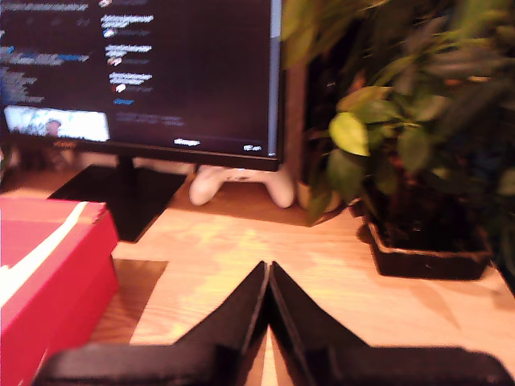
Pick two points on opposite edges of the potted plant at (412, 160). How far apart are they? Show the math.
True span ~ 27.1 cm
Opposite edges: (412, 30), (412, 276)
Apparent span = 276 - 30 = 246 px
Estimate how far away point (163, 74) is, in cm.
40.7
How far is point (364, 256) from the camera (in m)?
0.471
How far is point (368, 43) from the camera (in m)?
0.459
